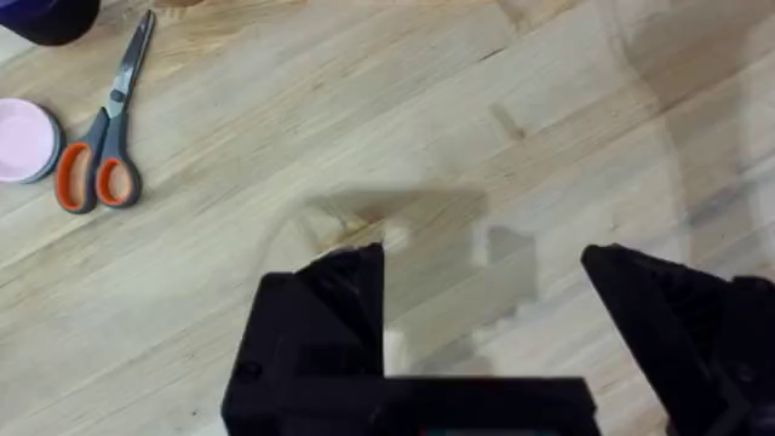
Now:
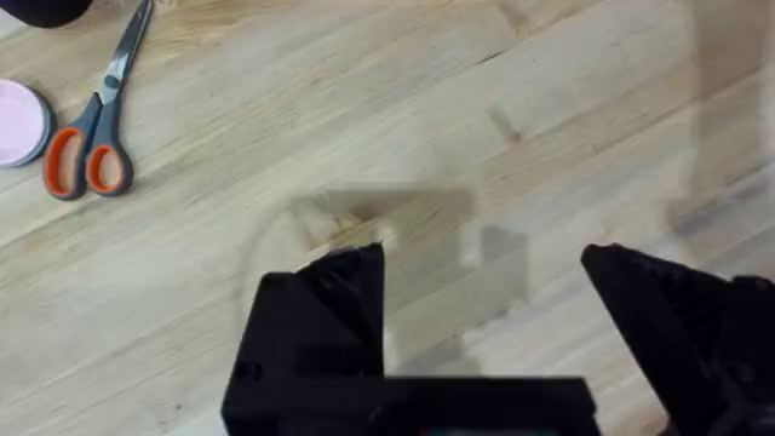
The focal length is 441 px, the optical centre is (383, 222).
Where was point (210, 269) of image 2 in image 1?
[220, 276]
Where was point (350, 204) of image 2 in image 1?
[356, 206]
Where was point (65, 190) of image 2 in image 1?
[77, 204]
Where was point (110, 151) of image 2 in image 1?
[119, 164]
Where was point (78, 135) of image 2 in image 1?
[87, 149]
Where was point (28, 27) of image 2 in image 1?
[35, 46]
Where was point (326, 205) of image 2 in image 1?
[332, 208]
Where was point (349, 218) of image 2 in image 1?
[355, 221]
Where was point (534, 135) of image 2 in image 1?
[538, 130]
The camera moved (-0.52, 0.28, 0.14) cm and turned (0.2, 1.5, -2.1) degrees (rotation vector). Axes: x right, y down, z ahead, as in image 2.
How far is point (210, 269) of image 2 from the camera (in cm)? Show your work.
In image 1: (220, 276)
Lens distortion: small
Without the rotation = (220, 276) rotated by (-0.2, -1.5, 2.1) degrees = (205, 272)
Disparity in x = 205 − 210 = -5 px, too small to triangulate
Depth ≈ 42.6 cm
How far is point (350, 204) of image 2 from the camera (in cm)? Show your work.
In image 1: (356, 206)
Lens distortion: small
Without the rotation = (356, 206) rotated by (-0.2, -1.5, 2.1) degrees = (345, 206)
Disparity in x = 345 − 350 = -5 px, too small to triangulate
Depth ≈ 43.3 cm
